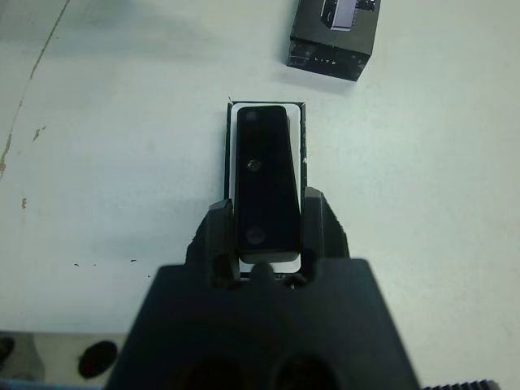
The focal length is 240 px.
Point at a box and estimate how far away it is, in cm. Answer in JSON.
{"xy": [333, 36], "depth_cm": 15.2}
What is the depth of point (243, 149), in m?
0.124
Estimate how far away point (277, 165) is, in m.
0.120
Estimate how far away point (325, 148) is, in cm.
16.8
